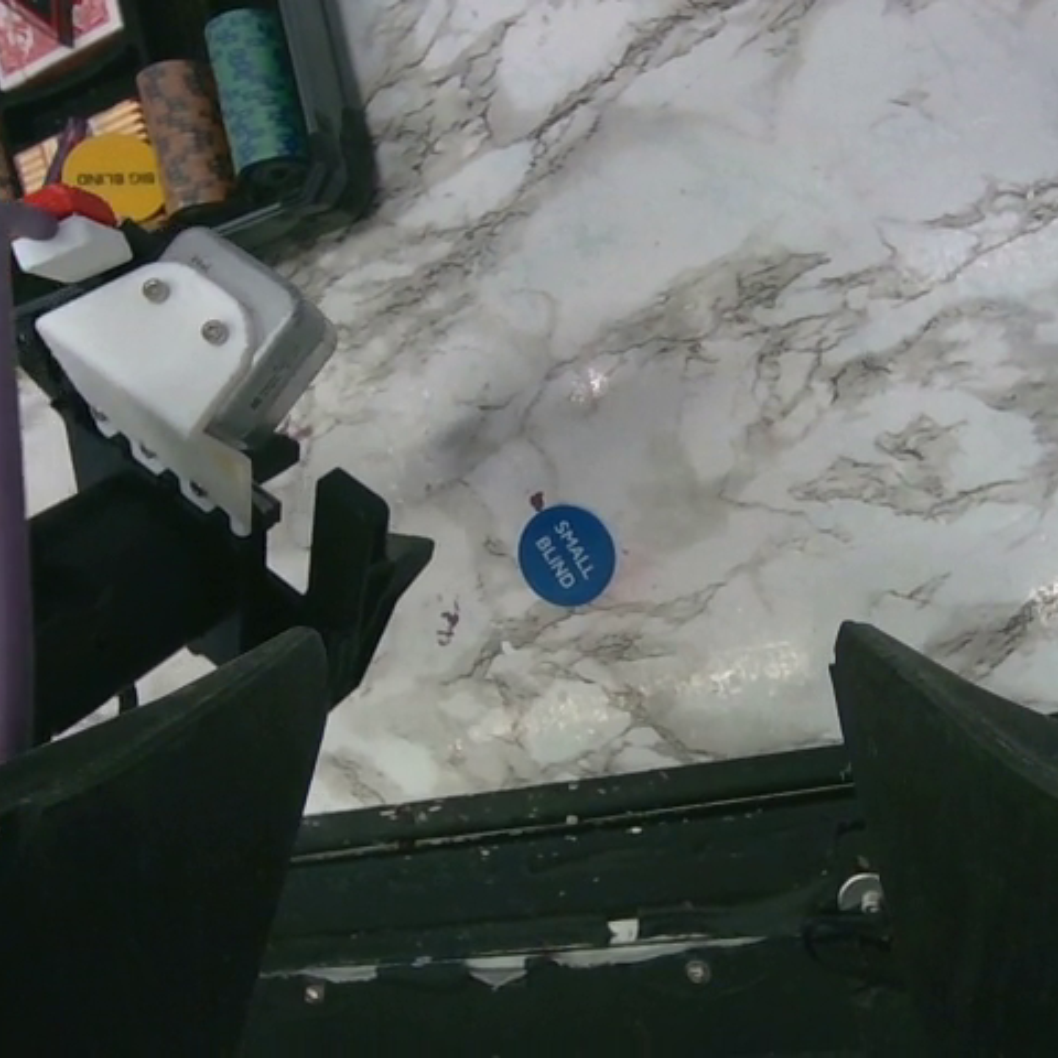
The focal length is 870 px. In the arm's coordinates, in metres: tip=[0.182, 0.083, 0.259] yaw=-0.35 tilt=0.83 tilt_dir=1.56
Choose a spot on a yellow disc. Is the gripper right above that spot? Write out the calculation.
Yellow disc: pixel (113, 166)
Where the gripper would land: (796, 522)
Error right in the picture ≈ -0.325 m
Error up in the picture ≈ 0.179 m
Picture right, in the arm's axes = (cos(yaw), sin(yaw)) = (cos(-0.35), sin(-0.35)) = (0.939, -0.343)
Picture up, in the arm's axes = (-sin(yaw), cos(yaw)) = (0.343, 0.939)
Move = error right · picture right + error up · picture up = -0.325 · (0.939, -0.343) + 0.179 · (0.343, 0.939) = (-0.244, 0.280) m
Goal = tip + move = (0.182, 0.083) + (-0.244, 0.280) = (-0.062, 0.363) m
Distance to move = √((-0.244)² + 0.280²) = 0.371 m
Lined up (within 0.02 m)? 0.371 ≥ 0.02, so no
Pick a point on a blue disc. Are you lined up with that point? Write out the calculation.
Blue disc: pixel (565, 549)
Where the gripper would land: (796, 522)
Error right in the picture ≈ -0.109 m
Error up in the picture ≈ -0.014 m
Picture right, in the arm's axes = (cos(yaw), sin(yaw)) = (cos(-0.35), sin(-0.35)) = (0.939, -0.343)
Picture up, in the arm's axes = (-sin(yaw), cos(yaw)) = (0.343, 0.939)
Move = error right · picture right + error up · picture up = -0.109 · (0.939, -0.343) + (-0.014) · (0.343, 0.939) = (-0.107, 0.024) m
Goal = tip + move = (0.182, 0.083) + (-0.107, 0.024) = (0.075, 0.107) m
Distance to move = √((-0.107)² + 0.024²) = 0.110 m
Lined up (within 0.02 m)? 0.110 ≥ 0.02, so no
